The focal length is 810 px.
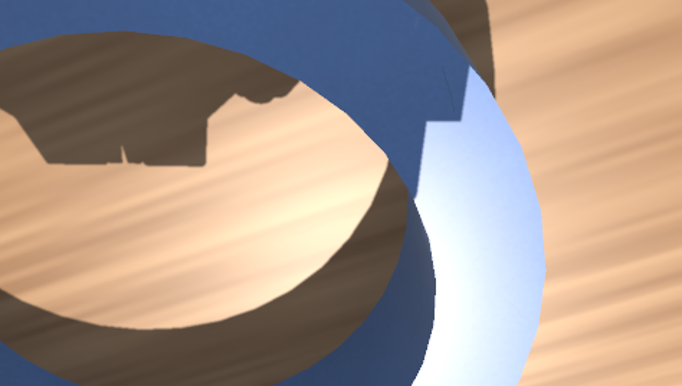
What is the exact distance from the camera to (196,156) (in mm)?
119

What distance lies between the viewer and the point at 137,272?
12.8 centimetres

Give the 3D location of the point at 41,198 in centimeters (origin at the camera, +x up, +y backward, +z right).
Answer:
(-0.1, -12.0, -4.6)

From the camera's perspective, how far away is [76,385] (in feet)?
0.45

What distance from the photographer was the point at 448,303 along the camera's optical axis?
0.346 feet

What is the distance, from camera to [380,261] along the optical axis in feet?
0.43

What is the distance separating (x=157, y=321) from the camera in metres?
0.13

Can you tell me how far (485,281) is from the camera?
10.4 centimetres

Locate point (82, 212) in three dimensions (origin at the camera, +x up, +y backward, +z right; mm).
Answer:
(-3, -122, -40)

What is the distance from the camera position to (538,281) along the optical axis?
0.10m

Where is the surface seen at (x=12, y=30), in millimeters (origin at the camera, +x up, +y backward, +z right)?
(17, -84, -35)

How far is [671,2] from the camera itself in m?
0.11
